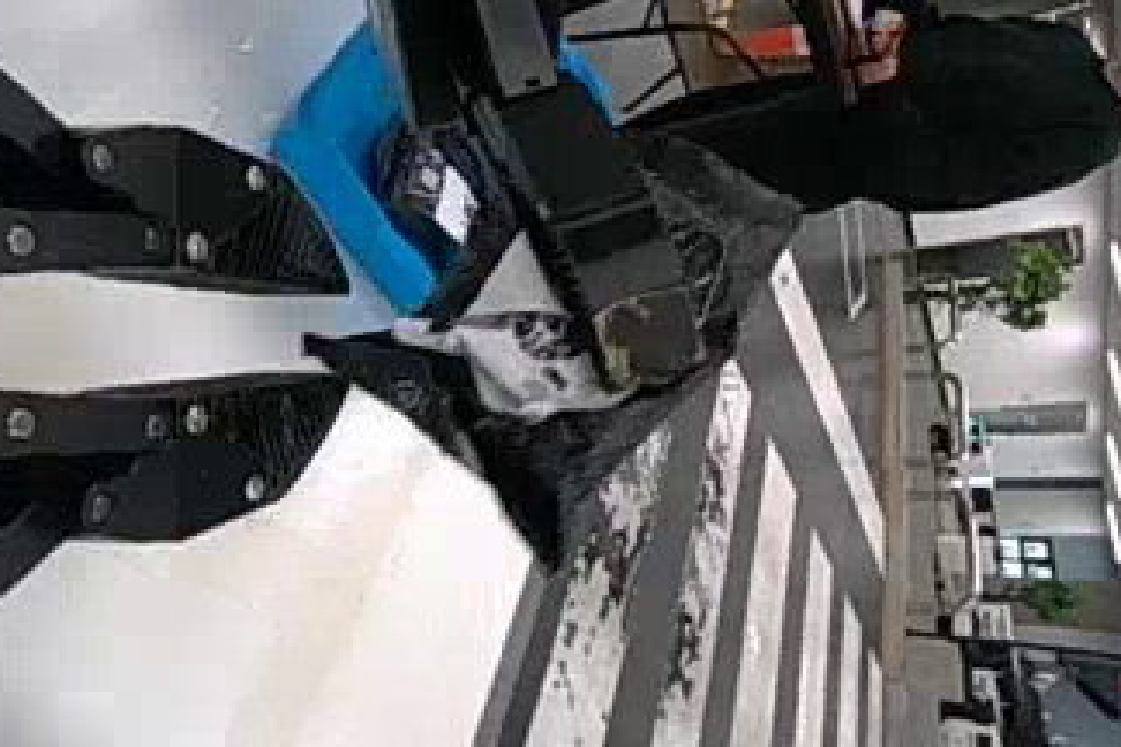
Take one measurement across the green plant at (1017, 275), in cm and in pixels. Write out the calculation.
Real span ≈ 85.3 cm
Endpoints: (1003, 316), (1029, 244)
Apparent span = √((1029 - 1003)² + (316 - 244)²) = 77 px
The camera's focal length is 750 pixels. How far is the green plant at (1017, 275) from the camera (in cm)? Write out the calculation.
Depth = focal length · real span / apparent span = 750 · 85.3 / 77 = 830.8 cm
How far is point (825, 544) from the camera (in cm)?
466.7
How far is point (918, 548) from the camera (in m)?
7.418
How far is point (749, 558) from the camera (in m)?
3.424
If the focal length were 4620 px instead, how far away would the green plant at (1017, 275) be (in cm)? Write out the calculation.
Depth = focal length · real span / apparent span = 4620 · 85.3 / 77 = 5118.0 cm
